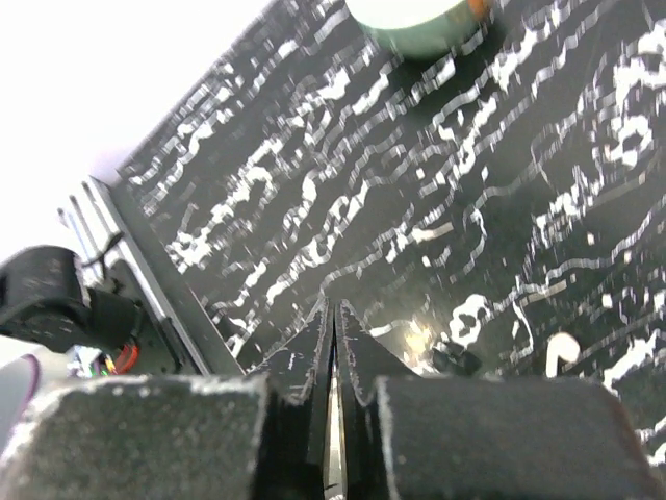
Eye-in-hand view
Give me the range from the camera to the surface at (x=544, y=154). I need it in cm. The camera is separated from the surface at (x=544, y=154) by 34.6 cm.
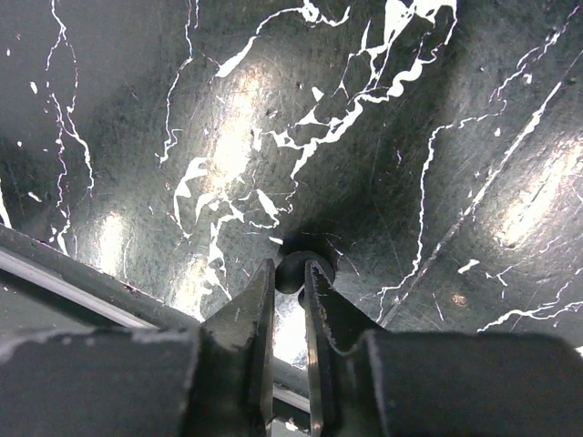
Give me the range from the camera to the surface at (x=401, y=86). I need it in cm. The camera is separated from the surface at (x=401, y=86) by 11.8 cm.
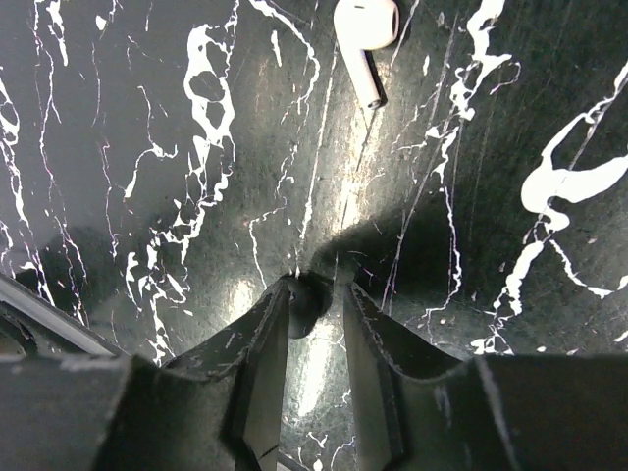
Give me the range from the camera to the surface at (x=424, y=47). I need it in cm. The camera is separated from the surface at (x=424, y=47) by 11.0 cm.
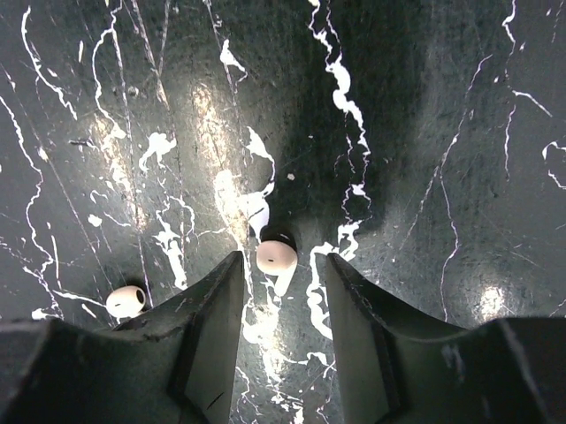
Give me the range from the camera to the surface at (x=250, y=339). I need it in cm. The camera is separated from the surface at (x=250, y=339) by 19.4 cm.
